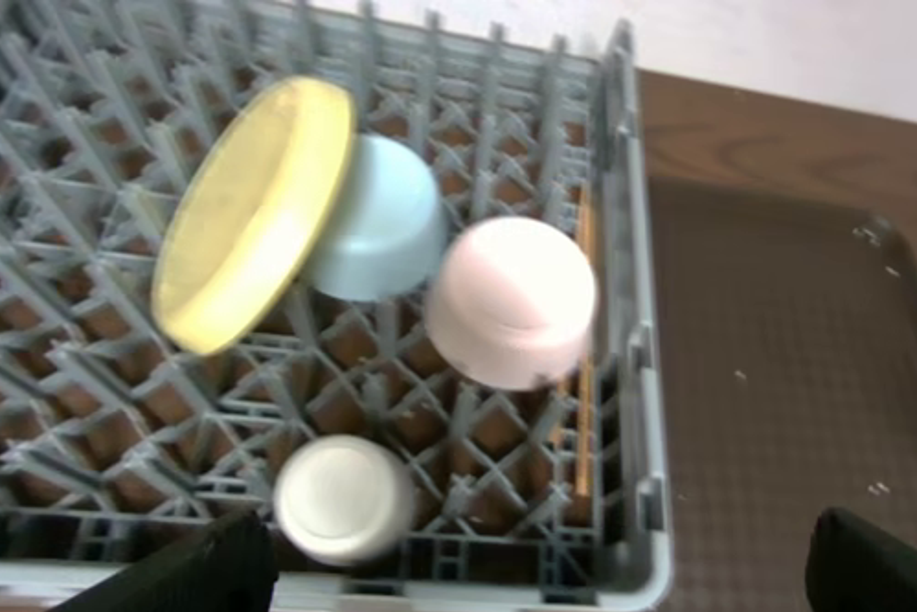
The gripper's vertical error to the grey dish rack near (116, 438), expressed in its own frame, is 15.1 cm down.
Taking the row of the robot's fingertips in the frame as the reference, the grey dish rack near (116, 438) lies above it.
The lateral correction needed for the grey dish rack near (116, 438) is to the left.
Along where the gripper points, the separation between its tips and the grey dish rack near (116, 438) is 23.2 cm.
